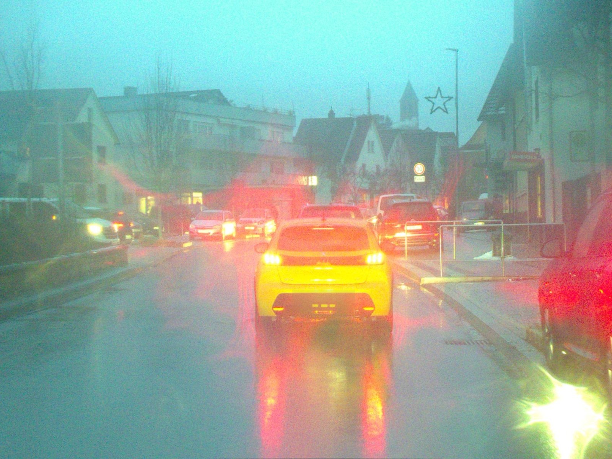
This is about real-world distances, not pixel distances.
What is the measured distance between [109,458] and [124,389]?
10.2 ft

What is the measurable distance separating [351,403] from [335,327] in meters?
0.90

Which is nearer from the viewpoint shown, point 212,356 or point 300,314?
point 212,356

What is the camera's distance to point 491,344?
15.2 metres

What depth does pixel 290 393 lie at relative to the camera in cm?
1541

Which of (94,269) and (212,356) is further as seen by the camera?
(94,269)

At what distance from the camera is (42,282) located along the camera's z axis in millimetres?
23339

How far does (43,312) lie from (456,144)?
5023 cm

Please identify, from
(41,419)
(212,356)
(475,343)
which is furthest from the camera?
(475,343)

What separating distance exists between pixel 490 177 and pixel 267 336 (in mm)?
53929

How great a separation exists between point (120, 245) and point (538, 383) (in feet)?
85.5

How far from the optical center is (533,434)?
8976 mm

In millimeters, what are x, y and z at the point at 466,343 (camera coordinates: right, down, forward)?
(1873, 1321, 15280)

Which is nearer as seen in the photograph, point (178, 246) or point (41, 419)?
point (41, 419)

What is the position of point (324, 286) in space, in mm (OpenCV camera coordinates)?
(222, 668, 15394)

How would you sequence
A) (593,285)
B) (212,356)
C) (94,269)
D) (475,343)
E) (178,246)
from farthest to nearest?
1. (178,246)
2. (94,269)
3. (475,343)
4. (212,356)
5. (593,285)

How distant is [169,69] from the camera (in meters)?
54.8

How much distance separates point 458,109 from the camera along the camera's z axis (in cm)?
5954

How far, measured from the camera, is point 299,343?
15384mm

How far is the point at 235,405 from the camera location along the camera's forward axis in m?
10.2

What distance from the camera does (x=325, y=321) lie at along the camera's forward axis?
1535 centimetres

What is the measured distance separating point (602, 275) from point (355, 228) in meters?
5.83

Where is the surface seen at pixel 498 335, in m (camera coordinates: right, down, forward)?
(2.34, 1.28, 15.91)
